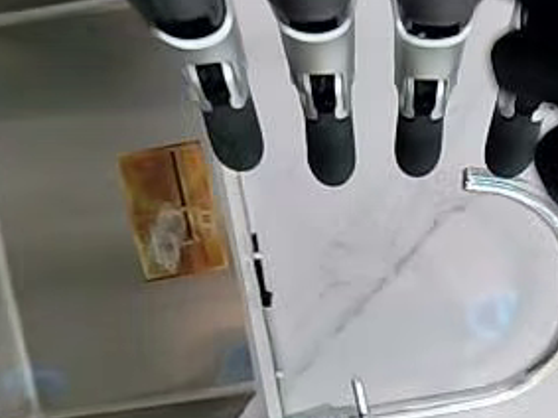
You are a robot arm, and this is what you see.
I'd like the distance from the camera to the spot at (121, 131). 57.6 centimeters.
does the spot at (14, 73) exceed 130 centimeters in distance from the camera
Yes or no? No.
I'm checking: the spot at (336, 68) further than 7 centimeters from the camera? Yes or no? Yes.
What distance separates the spot at (135, 365) from the spot at (146, 73)? 25.0 centimeters.
